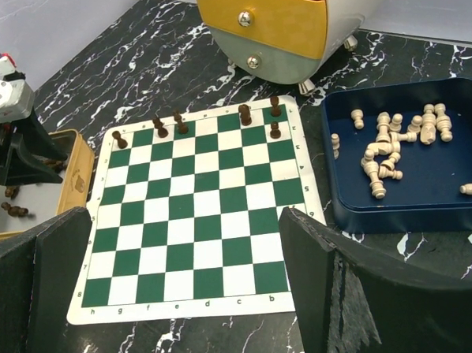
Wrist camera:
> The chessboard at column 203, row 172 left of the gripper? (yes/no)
No
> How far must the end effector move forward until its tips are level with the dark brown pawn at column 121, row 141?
The fingertips would draw even with the dark brown pawn at column 121, row 141 after a forward move of 33.1 centimetres.
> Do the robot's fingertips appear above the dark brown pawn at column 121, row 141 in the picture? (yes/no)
No.
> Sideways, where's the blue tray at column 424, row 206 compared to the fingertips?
The horizontal offset in the image from the tool tip to the blue tray at column 424, row 206 is 23.8 centimetres to the right.
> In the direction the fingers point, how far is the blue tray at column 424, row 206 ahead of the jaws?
Only counting the approach direction, the blue tray at column 424, row 206 is forward of the fingertip plane by 11.2 centimetres.
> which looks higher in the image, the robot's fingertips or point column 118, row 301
In the image, the robot's fingertips appear higher than point column 118, row 301.
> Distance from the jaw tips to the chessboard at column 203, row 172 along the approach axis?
Along the gripper's pointing direction, the chessboard at column 203, row 172 lies ahead of the fingertips by 24.6 centimetres.
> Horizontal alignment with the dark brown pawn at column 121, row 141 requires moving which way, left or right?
Horizontally, the dark brown pawn at column 121, row 141 is offset from the gripper to the left.
